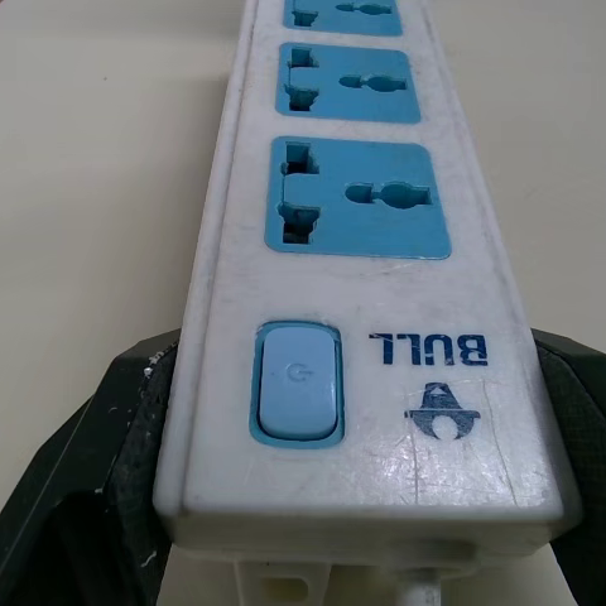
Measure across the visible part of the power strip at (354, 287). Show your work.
True span: about 5.9 cm
Opposite edges: (181, 338), (501, 244)
Span in the image = sqrt((501 - 181)^2 + (338 - 244)^2) = 334 px
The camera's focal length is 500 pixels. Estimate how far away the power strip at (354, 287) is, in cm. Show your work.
Distance from the camera = focal length * true span / span in the image = 500 * 5.9 / 334 = 8.8 cm
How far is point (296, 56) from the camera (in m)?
0.131
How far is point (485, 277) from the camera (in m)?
0.086
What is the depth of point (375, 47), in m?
0.132
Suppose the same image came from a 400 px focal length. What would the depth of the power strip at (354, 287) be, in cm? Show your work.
Distance from the camera = focal length * true span / span in the image = 400 * 5.9 / 334 = 7.1 cm
